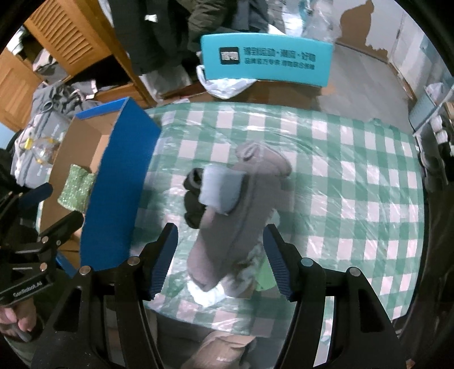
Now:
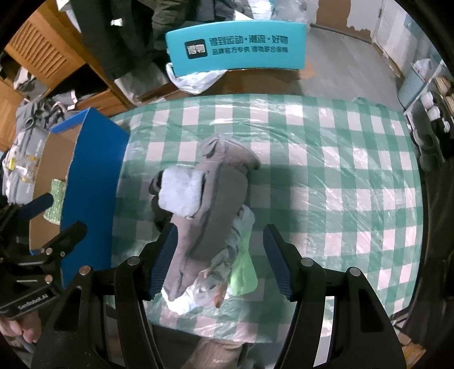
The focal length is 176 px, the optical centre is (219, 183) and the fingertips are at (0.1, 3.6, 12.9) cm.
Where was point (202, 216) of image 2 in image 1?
[240, 213]
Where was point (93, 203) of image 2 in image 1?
[121, 193]
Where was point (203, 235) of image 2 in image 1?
[241, 230]
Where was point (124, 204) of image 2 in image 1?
[151, 197]
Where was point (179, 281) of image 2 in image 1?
[215, 272]
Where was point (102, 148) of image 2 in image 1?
[135, 139]
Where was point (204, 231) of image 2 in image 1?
[243, 226]
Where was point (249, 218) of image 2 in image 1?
[276, 219]
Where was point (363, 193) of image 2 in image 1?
[373, 205]
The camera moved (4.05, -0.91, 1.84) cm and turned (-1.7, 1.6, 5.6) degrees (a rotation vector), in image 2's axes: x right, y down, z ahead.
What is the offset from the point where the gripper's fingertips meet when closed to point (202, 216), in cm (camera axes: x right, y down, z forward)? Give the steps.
Match in image 1: (240, 213)
Lens distortion: small
Corrected for the turn = (240, 213) rotated by (1.7, -1.6, -5.6) degrees = (238, 206)
Disparity in x = 238 - 202 = 36 px
Pixels from centre = 238 - 219 = 19 px
Depth = (focal length × move right - pixels from centre × move ahead) / disparity = (176 × 4.05 - 19 × 1.84) / 36 = (712.8 - 34.96) / 36 = 677.84 / 36 = 18.8 cm
Right of the camera = (x - centre x) × depth / focal length = (202 - 219) × 18.8 / 176 = -1.8 cm
Down from the camera = (y - centre y) × depth / focal length = (216 - 183) × 18.8 / 176 = 3.5 cm
Offset = (right, down, depth) - fingertips = (-1.8, 3.5, 18.8) - (0.1, 3.6, 12.9) = (-1.9, -0.1, 5.9) cm
If I closed now, would that point be between the fingertips? no
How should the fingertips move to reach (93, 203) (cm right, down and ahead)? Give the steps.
Match in image 1: (121, 193)
Lens distortion: too large to triangulate
Depth ≈ 22.7 cm
Right of the camera ≈ -20.3 cm
Down from the camera ≈ 3.2 cm
Offset = (right, down, depth) - fingertips = (-20.3, 3.2, 22.7) - (0.1, 3.6, 12.9) = (-20.4, -0.4, 9.8) cm
If I closed now, would that point be between the fingertips? no
